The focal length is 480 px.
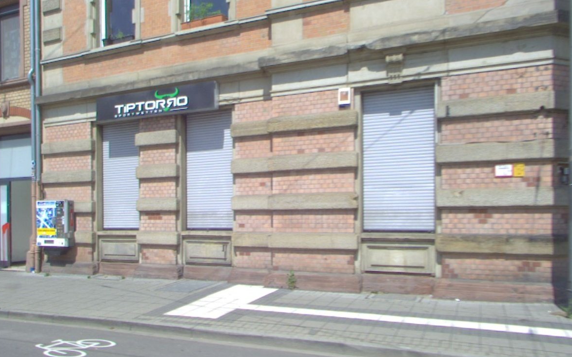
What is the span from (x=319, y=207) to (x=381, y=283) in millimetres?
1617

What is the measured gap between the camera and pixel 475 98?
770 cm

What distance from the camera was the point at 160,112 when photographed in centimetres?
984

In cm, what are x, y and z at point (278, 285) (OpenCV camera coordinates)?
(-14, 186, 855)

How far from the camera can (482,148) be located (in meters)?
7.55

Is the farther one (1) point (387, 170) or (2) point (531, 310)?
(1) point (387, 170)

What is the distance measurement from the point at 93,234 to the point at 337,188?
578cm

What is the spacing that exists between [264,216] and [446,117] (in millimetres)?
3565

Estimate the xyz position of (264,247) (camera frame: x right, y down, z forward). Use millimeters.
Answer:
(-421, 1253, 8907)

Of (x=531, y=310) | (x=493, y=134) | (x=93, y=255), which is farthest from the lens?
(x=93, y=255)

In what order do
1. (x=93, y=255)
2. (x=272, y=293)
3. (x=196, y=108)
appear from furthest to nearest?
(x=93, y=255) → (x=196, y=108) → (x=272, y=293)

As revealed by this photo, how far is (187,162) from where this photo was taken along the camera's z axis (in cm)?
998

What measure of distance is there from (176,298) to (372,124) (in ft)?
14.4

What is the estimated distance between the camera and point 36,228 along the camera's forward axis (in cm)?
1108

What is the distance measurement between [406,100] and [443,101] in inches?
26.0

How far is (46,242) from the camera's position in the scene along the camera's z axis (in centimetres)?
1064

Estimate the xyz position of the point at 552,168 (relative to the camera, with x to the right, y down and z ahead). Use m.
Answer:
(3.84, -0.13, 7.25)

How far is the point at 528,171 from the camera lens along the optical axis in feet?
24.1

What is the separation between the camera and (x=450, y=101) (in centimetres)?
784

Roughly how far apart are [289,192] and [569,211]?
432 cm

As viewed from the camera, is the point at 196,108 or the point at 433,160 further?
the point at 196,108

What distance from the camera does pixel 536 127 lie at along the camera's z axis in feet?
24.1

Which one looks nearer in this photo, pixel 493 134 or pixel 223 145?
pixel 493 134
